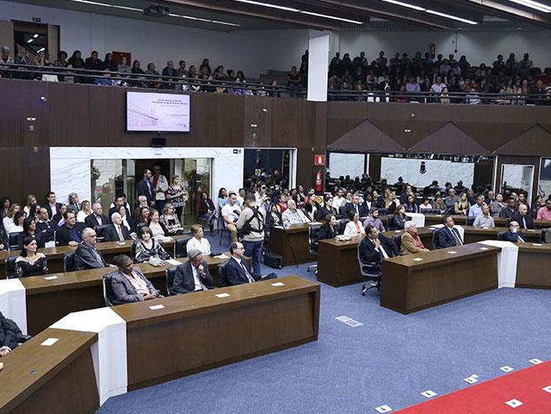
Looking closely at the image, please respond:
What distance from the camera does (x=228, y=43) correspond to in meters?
21.7

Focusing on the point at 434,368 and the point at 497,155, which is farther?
the point at 497,155

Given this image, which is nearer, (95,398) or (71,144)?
(95,398)

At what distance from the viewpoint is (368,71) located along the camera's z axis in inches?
804

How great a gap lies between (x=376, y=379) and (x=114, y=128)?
9.45 metres

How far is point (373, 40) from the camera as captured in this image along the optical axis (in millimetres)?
22585

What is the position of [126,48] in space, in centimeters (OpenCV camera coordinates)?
(-497, -529, 1899)

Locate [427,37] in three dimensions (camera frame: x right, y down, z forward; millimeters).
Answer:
(5880, -6554, 22314)

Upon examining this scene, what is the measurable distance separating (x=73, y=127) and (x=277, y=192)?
5810mm

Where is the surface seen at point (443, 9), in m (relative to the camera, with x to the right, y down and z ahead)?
(4.56, -5.36, 15.65)

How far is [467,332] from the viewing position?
814 centimetres

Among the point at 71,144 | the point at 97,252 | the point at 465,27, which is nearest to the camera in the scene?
the point at 97,252

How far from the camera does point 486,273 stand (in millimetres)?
10368

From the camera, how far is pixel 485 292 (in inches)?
406

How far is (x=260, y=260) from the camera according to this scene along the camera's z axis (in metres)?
10.6

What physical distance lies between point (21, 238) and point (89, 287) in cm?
282

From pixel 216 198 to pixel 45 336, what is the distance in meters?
10.5

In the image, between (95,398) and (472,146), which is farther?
(472,146)

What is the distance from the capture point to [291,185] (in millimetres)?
17520

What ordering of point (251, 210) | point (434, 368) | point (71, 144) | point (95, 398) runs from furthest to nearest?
1. point (71, 144)
2. point (251, 210)
3. point (434, 368)
4. point (95, 398)

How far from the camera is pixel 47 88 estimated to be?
12582 millimetres

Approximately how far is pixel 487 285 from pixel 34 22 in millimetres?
14465

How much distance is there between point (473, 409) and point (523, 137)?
519 inches
